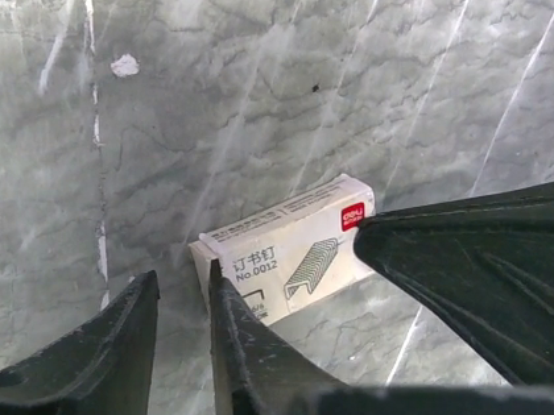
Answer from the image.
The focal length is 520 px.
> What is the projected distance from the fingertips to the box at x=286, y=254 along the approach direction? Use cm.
1.1 centimeters
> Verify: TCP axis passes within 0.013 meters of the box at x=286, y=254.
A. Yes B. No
B. No
